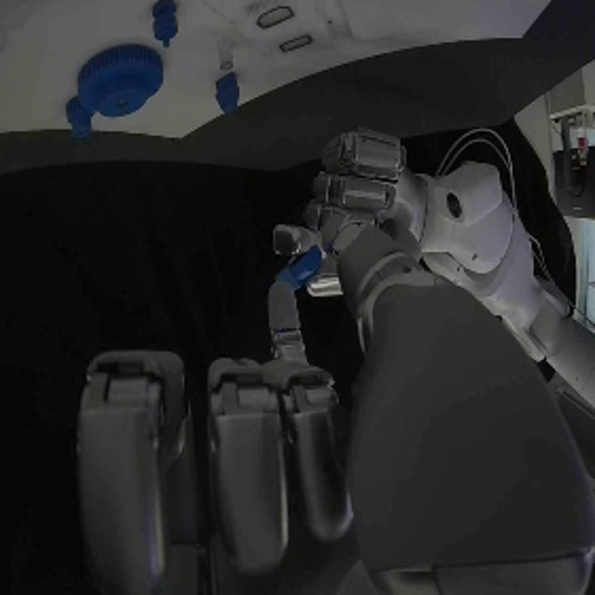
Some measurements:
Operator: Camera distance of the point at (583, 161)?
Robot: about 95.3 centimetres
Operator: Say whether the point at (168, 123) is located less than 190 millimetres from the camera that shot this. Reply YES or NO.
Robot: NO
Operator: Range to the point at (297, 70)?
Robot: about 25.1 centimetres
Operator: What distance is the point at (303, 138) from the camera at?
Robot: about 52.0 centimetres
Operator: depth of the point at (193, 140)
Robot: about 37.7 centimetres
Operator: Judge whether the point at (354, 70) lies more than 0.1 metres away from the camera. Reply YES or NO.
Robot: YES
